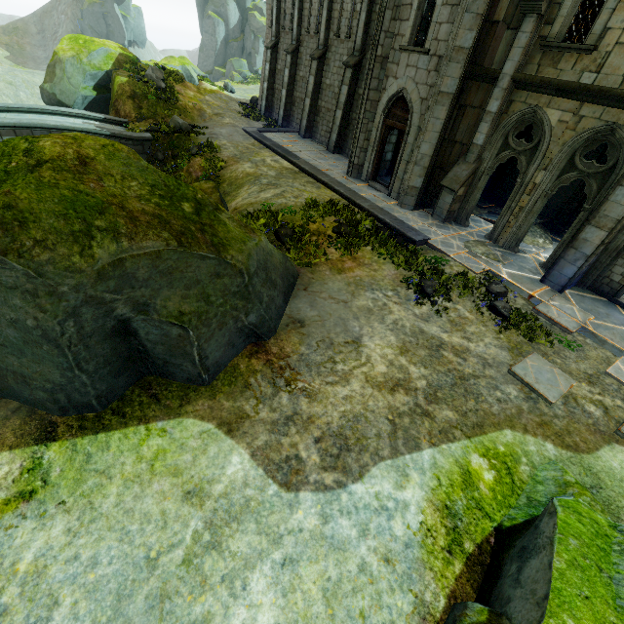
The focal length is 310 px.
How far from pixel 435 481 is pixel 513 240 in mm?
9625

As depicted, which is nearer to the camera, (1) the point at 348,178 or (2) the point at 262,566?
(2) the point at 262,566

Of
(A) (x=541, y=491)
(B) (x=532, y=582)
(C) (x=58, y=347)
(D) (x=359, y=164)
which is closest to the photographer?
(B) (x=532, y=582)

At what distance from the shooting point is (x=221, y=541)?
165 inches

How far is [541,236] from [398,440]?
38.4ft

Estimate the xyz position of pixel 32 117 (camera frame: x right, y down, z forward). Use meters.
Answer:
(-14.04, -9.78, 15.68)

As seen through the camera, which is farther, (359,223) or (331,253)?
(359,223)

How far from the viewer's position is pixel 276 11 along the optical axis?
21.0m

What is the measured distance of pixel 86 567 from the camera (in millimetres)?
3826

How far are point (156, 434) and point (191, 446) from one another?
24.9 inches

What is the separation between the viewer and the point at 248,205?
11750 mm

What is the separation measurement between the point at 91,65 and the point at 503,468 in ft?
91.7

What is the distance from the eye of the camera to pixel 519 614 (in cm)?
359

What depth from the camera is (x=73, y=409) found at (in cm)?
517

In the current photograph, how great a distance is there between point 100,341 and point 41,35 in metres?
85.0

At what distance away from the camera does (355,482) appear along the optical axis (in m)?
5.01

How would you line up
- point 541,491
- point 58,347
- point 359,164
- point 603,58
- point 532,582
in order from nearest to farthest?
point 532,582, point 58,347, point 541,491, point 603,58, point 359,164

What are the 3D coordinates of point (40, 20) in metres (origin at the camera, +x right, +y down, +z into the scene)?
(-49.09, -52.62, 56.41)

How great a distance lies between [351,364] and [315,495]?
9.21 feet

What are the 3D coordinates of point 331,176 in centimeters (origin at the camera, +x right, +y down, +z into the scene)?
(96, -651, 1504)

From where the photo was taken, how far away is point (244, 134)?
20016mm

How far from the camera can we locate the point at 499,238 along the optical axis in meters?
11.6

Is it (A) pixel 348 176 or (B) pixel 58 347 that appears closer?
(B) pixel 58 347
